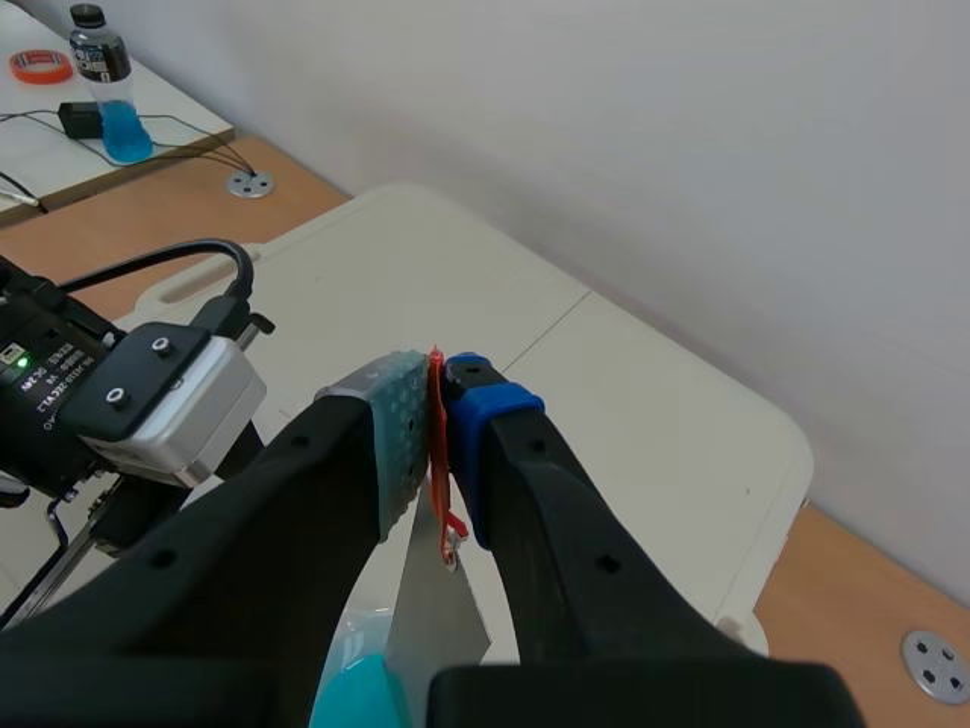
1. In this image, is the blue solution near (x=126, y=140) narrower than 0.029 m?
no
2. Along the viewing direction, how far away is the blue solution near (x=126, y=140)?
94 cm
